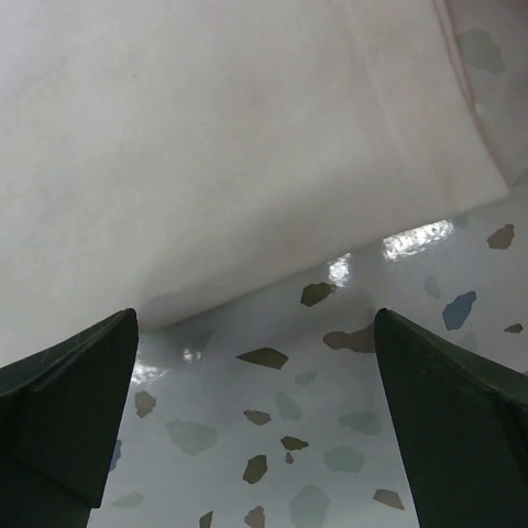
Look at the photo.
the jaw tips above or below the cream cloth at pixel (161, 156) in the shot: Below.
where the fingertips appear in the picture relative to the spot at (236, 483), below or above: Above.
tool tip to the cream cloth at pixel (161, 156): 0.065 m.
